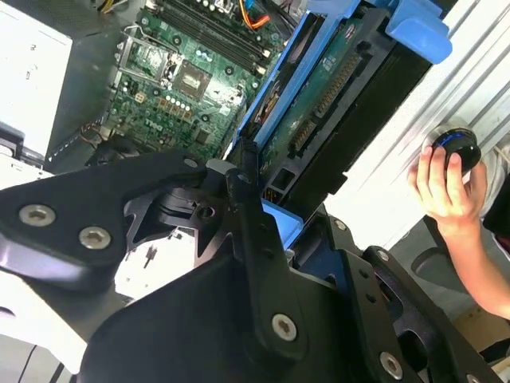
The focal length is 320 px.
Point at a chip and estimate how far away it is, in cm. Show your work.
Location: (192, 80)
Edge pixels: (178, 73), (205, 87)
Apparent size = sqrt((205 - 178)**2 + (87 - 73)**2) = 30 px
Real size ~ 4.0 cm
Depth = focal length * real size / apparent size = 320 * 4.0 / 30 = 42.7 cm
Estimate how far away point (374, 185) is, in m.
0.527
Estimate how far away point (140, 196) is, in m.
0.090
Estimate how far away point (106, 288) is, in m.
0.067
